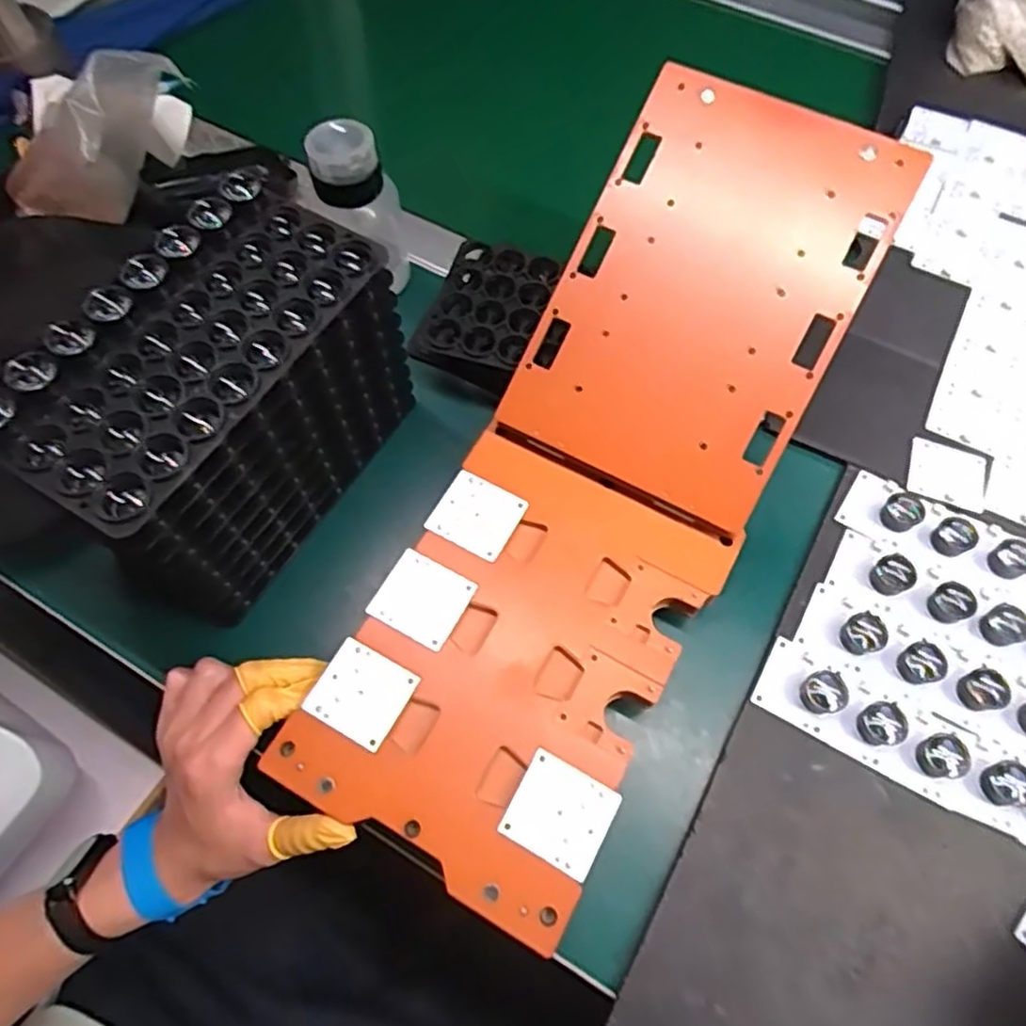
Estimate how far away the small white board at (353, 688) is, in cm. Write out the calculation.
Endpoints: (383, 656), (336, 732)
True size ≈ 4.7 cm
Size in the image = sqrt((383 - 336)^2 + (732 - 656)^2) = 89 px
Focal length ≈ 690 px
Distance from the camera = focal length * true size / size in the image = 690 * 4.7 / 89 = 36.4 cm
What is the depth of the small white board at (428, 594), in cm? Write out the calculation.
Endpoints: (385, 579), (459, 620)
True size ≈ 4.8 cm
Size in the image = sqrt((459 - 385)^2 + (620 - 579)^2) = 85 px
Distance from the camera = focal length * true size / size in the image = 690 * 4.8 / 85 = 39.0 cm
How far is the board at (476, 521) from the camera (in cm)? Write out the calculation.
Endpoints: (441, 497), (512, 534)
True size ≈ 4.8 cm
Size in the image = sqrt((512 - 441)^2 + (534 - 497)^2) = 80 px
Distance from the camera = focal length * true size / size in the image = 690 * 4.8 / 80 = 41.4 cm
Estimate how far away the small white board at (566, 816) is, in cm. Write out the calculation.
Endpoints: (513, 794), (602, 844)
True size ≈ 5.1 cm
Size in the image = sqrt((602 - 513)^2 + (844 - 794)^2) = 102 px
Distance from the camera = focal length * true size / size in the image = 690 * 5.1 / 102 = 34.5 cm
